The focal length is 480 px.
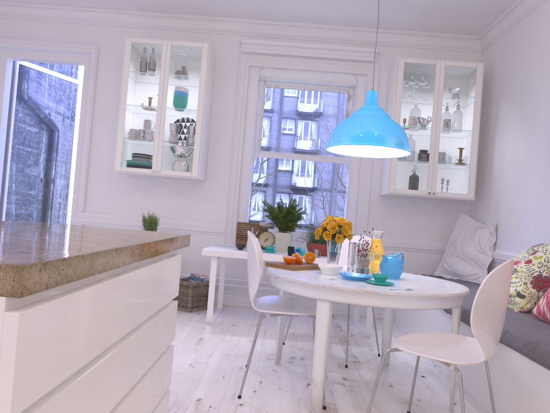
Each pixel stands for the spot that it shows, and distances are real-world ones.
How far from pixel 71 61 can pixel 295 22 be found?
7.86 feet

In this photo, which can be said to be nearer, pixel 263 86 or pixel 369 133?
pixel 369 133

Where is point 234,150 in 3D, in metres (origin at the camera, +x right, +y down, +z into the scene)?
(-0.41, -0.58, 4.93)

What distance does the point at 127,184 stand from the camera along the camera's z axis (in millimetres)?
4951

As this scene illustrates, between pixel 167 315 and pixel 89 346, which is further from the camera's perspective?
pixel 167 315

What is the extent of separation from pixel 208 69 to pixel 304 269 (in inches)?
102

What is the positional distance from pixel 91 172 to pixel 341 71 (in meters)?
2.80

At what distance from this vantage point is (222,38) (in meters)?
4.97

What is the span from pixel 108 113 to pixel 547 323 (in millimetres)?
4317

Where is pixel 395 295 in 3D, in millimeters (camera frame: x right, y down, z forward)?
(556, 412, 2205)

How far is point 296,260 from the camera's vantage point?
2936mm

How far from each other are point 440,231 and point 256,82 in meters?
2.45

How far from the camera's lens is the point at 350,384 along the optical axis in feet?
9.08

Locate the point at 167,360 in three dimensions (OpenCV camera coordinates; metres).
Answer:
(-0.36, 0.52, 1.60)

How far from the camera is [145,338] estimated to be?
51.0 inches

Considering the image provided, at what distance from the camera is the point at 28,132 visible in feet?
17.9

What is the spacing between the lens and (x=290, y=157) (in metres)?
5.06

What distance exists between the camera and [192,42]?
457 cm

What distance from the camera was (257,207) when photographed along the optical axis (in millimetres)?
8267

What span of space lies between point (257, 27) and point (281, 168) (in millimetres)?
3556

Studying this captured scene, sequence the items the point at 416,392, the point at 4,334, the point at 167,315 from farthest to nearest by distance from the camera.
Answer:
the point at 416,392 → the point at 167,315 → the point at 4,334

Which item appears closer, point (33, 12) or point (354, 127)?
point (354, 127)

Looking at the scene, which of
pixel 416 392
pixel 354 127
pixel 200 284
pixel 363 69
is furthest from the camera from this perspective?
pixel 363 69
